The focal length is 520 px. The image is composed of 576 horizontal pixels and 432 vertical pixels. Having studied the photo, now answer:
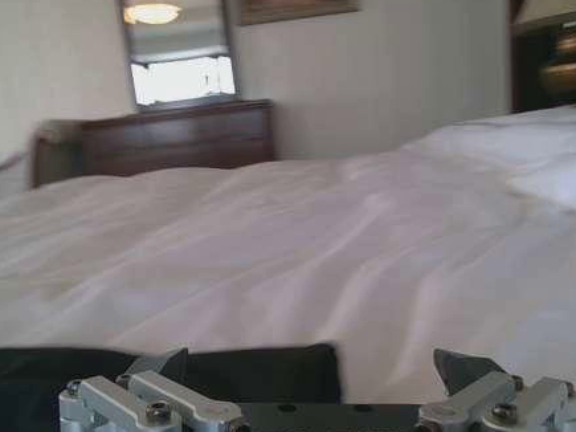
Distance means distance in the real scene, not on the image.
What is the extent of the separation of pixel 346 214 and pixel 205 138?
2.552m

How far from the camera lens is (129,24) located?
11.272ft

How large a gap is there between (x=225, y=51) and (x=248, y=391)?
11.284ft

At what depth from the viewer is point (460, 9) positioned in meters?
3.420

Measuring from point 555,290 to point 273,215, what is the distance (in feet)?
1.334

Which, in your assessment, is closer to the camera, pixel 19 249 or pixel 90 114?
pixel 19 249

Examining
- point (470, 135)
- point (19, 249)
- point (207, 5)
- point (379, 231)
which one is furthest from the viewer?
point (207, 5)

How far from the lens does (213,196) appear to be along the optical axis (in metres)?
0.941

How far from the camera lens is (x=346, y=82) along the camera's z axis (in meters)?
3.515

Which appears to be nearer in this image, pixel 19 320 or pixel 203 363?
pixel 203 363

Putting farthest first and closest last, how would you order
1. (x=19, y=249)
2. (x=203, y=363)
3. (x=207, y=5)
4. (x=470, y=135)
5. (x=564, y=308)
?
(x=207, y=5) → (x=470, y=135) → (x=19, y=249) → (x=564, y=308) → (x=203, y=363)

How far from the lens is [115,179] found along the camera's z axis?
5.157 ft

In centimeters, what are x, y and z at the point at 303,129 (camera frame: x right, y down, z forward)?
(11.0, -58.7, 357.3)

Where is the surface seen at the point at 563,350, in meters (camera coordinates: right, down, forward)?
(0.145, 0.071, 0.268)

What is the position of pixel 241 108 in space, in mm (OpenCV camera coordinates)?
(-270, -628, 3071)

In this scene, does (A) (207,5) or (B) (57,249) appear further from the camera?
(A) (207,5)

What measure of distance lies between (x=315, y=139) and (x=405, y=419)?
3500mm

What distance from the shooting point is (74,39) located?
3.498 meters

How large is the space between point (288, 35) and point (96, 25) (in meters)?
1.273

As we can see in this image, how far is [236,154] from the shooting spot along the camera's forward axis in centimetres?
311.8

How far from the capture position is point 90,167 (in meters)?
3.165

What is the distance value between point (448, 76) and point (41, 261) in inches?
132.46

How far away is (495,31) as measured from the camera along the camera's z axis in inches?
135.34
